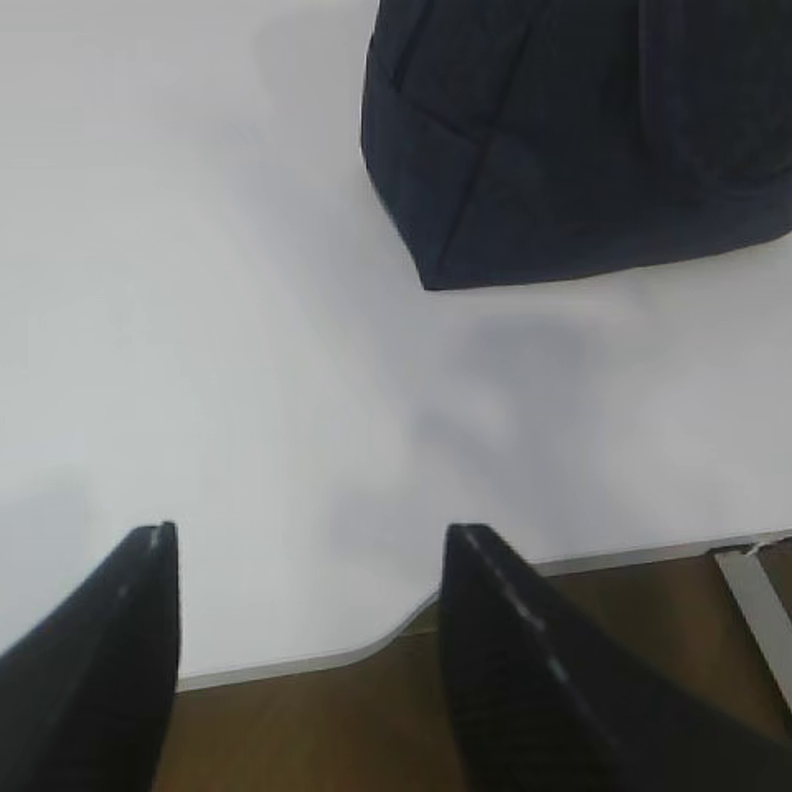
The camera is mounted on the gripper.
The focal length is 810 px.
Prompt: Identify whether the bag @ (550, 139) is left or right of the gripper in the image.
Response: right

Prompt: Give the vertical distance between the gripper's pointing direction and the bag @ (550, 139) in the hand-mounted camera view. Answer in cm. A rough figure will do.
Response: up: 4

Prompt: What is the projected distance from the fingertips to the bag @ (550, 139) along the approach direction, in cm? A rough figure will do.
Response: 27

